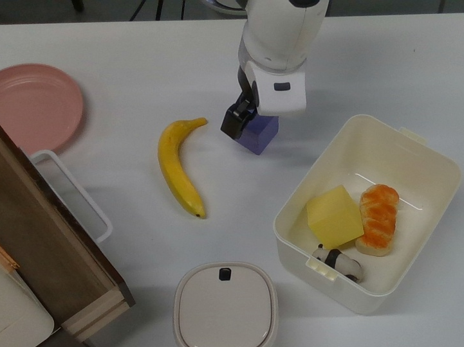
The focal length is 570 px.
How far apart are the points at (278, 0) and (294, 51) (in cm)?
8.4
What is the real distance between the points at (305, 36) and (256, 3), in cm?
6.6
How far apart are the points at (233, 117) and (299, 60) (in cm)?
14.6
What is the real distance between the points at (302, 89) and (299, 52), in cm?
5.3
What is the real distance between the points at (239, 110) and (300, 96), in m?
0.120
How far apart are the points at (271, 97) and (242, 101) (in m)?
0.115
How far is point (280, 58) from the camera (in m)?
0.703
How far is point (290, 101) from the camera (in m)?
0.738
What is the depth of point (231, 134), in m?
0.865
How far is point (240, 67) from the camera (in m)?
0.794
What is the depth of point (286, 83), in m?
0.735
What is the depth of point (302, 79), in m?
0.742
